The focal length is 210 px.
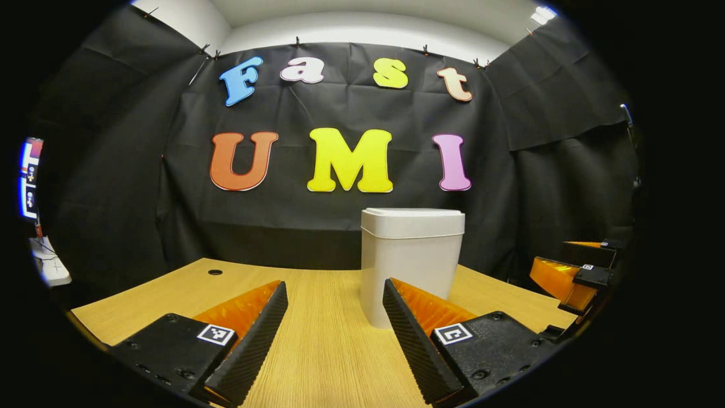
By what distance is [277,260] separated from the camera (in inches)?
28.20

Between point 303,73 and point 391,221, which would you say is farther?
point 303,73

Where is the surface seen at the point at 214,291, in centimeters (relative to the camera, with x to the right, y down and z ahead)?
(-38.4, 27.3, 40.6)

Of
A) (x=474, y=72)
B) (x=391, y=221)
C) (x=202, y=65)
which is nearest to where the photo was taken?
(x=391, y=221)

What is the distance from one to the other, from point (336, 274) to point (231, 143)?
2.353 ft

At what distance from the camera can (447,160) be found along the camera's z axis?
87.3cm

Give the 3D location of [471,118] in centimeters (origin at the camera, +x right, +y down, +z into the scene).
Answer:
(55.6, -47.0, 85.5)

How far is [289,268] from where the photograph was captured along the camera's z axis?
2.374 feet

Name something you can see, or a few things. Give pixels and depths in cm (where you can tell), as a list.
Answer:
- bin [411, 263]: 33.9 cm
- bare table [322, 361]

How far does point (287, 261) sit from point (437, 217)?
0.599 m

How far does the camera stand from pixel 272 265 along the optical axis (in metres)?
0.716

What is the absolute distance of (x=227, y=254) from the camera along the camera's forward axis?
0.675 metres

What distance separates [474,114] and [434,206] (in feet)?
1.899

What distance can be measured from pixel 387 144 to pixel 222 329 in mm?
887

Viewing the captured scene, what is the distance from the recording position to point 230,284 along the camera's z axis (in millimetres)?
474

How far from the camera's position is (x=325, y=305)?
45.4 cm

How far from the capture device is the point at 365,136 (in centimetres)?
83.6

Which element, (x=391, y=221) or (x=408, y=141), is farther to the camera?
(x=408, y=141)
